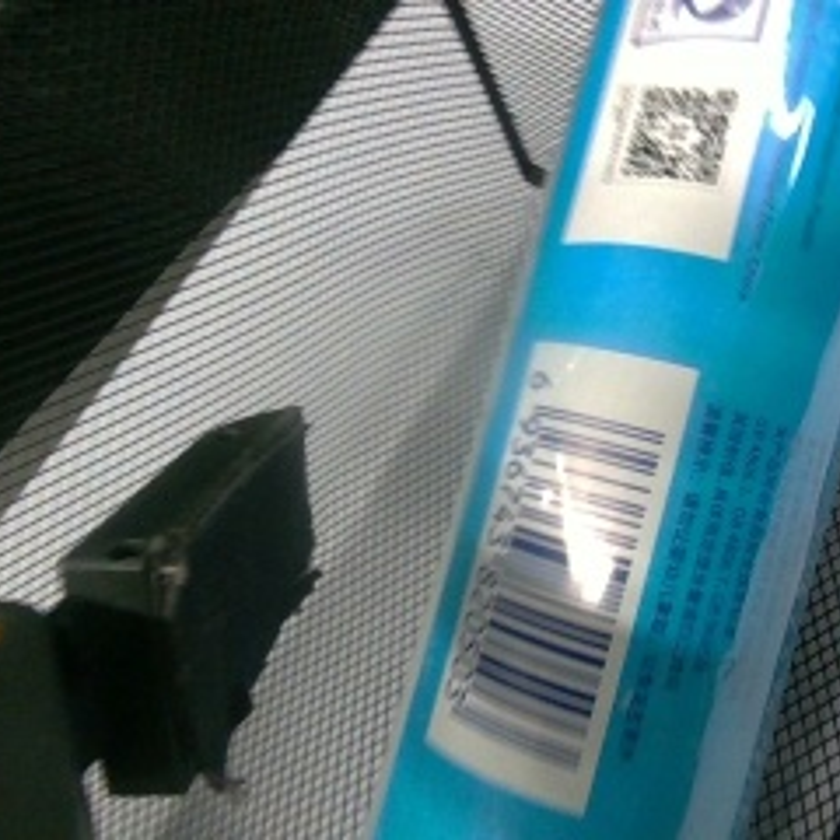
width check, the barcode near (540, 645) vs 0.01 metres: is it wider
yes
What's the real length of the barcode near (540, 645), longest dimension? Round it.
about 0.06 metres
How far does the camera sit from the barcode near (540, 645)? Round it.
about 0.10 metres
